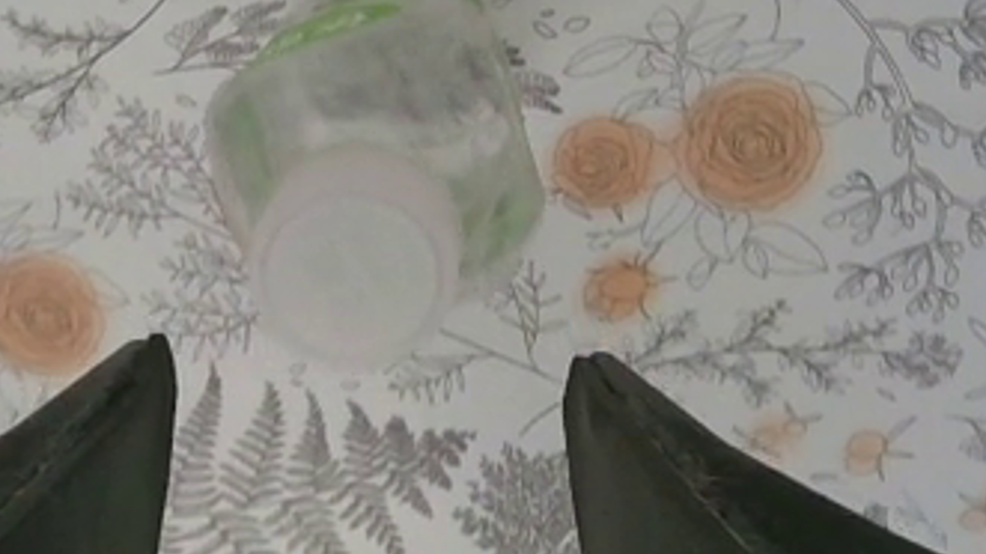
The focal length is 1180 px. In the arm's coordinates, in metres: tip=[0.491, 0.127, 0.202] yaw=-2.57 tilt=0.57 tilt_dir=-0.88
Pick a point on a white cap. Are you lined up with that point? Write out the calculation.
White cap: at (358, 233)
Going straight down, the gripper lands at: (383, 289)
Gap right in the picture ≈ -0.004 m
Gap up in the picture ≈ 0.009 m
Picture right, in the arm's axes = (cos(yaw), sin(yaw)) = (cos(-2.57), sin(-2.57)) = (-0.841, -0.541)
Picture up, in the arm's axes = (-sin(yaw), cos(yaw)) = (0.541, -0.841)
Move = gap right * picture right + gap up * picture up = -0.004 * (-0.841, -0.541) + 0.009 * (0.541, -0.841) = (0.008, -0.005) m
Goal = tip + move = (0.491, 0.127) + (0.008, -0.005) = (0.499, 0.122) m
Distance to move = sqrt(0.008^2 + (-0.005)^2) = 0.009 m
Lined up (within 0.02 m)? 0.009 < 0.02, so yes
